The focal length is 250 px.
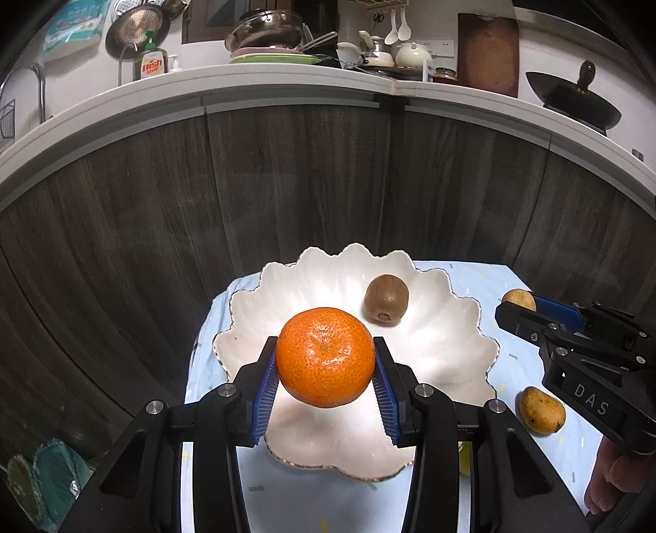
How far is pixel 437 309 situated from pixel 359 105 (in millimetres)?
443

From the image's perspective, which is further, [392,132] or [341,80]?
[392,132]

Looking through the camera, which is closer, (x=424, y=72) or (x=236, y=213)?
(x=236, y=213)

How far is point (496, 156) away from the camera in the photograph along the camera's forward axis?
0.37 m

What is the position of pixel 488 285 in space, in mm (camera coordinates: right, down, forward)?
(290, 12, 381)

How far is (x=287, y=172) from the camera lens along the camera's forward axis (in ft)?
1.41

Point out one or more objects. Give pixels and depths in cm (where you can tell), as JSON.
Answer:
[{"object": "small mango", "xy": [541, 410]}, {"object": "big mandarin", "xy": [326, 356], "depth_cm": 9.2}]

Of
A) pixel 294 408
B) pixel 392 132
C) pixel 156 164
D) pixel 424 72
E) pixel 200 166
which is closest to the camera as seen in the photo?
pixel 294 408

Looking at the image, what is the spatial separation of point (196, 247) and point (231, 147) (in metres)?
0.17

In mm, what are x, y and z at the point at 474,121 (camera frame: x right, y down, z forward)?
(303, -320, 370)

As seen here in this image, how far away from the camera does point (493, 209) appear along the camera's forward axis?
0.43 meters

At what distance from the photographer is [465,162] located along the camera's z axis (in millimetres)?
435

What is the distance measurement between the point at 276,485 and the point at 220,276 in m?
0.37

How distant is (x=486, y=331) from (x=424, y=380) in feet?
0.46

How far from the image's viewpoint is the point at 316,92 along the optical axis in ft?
1.22

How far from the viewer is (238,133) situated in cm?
33.2

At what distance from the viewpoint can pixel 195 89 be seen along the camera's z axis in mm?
236

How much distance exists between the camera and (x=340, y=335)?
97 mm
